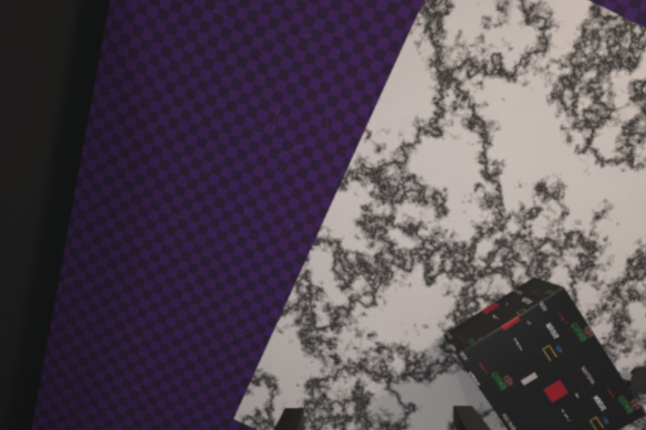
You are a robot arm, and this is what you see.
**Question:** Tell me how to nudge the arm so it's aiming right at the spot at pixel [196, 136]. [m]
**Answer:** 0.159 m to the left and 0.175 m up

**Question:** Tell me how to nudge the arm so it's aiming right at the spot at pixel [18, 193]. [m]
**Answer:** 0.334 m to the left and 0.123 m up

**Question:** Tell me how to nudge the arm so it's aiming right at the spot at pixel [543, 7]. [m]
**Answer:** 0.148 m to the right and 0.278 m up

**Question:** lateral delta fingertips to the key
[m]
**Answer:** 0.260 m to the right

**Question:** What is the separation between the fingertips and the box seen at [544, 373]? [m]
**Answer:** 0.176 m

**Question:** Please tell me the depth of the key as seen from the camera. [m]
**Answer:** 0.317 m

